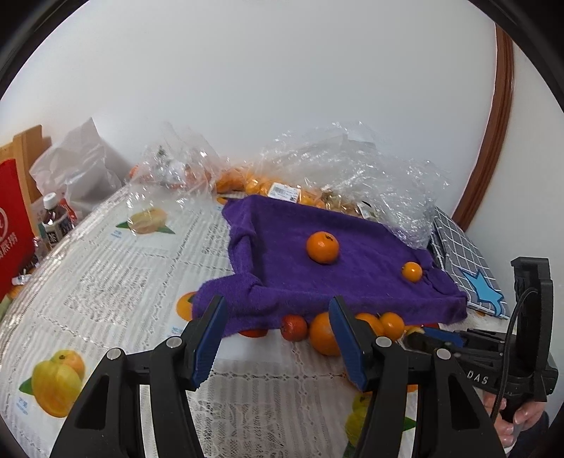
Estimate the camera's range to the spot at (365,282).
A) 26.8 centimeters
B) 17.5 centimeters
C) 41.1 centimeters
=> A
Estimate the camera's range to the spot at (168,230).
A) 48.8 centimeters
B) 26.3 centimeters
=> B
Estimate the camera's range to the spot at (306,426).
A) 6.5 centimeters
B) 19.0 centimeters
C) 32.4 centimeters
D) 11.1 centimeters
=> D
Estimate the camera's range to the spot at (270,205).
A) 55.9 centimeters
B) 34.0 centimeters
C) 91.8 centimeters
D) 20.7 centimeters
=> B
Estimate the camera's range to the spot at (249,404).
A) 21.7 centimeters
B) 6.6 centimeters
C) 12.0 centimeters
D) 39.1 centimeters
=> C
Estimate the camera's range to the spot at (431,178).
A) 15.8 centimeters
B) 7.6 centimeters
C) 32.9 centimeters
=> C
